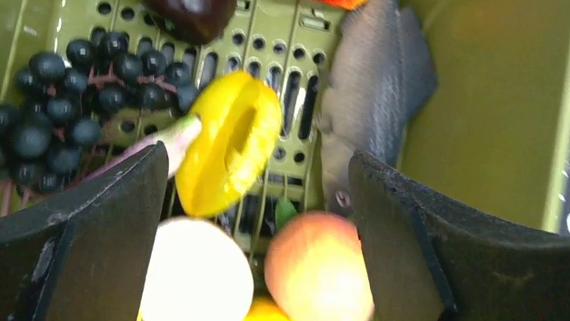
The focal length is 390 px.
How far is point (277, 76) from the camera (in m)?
0.304
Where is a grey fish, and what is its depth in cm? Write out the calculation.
Location: (379, 81)
Edges: (332, 59), (437, 85)
Size in the image = √((437 - 332)² + (85 - 59)²) = 108 px
True size ≈ 7.3 cm
Depth = focal length × true size / size in the image = 390 × 7.3 / 108 = 26.4 cm
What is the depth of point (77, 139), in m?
0.227
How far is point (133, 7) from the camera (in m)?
0.278
